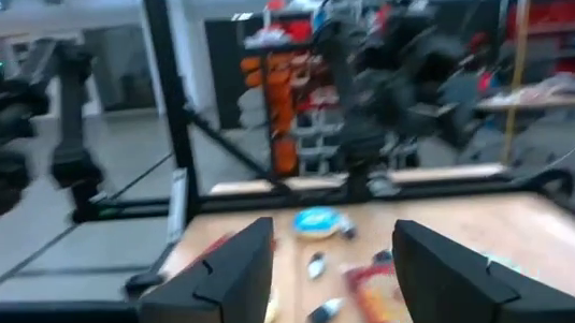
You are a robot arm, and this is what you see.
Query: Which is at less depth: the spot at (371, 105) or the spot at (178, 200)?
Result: the spot at (371, 105)
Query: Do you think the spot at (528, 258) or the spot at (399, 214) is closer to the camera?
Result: the spot at (528, 258)
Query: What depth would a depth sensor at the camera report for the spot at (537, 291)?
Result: 5.9 centimetres
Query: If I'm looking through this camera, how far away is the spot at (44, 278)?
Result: 207.2 centimetres
